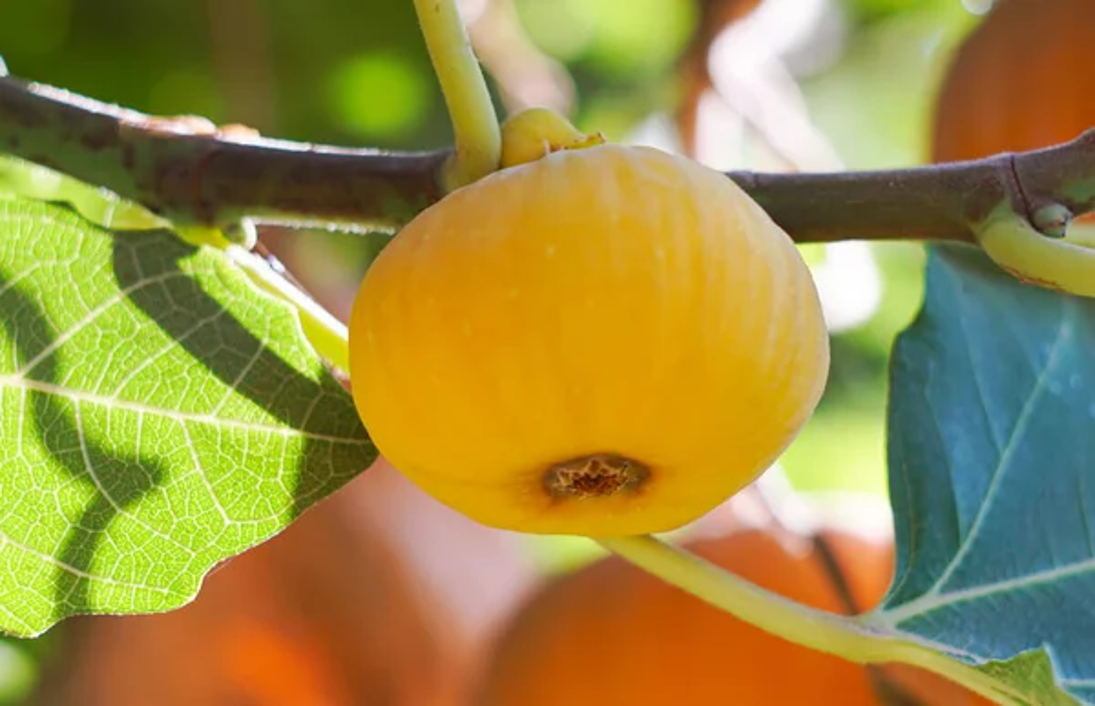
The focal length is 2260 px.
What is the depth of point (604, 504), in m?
0.246
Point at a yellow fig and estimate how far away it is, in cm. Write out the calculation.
Position in the image: (590, 345)
Endpoints: (353, 367), (823, 323)
Size in pixels = sqrt((823 - 353)^2 + (367 - 323)^2) = 472 px
Real size: about 4.8 cm
Distance = focal length * real size / size in pixels = 2260 * 4.8 / 472 = 23.0 cm
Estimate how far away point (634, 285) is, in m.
0.225
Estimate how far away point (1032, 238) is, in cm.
24.8
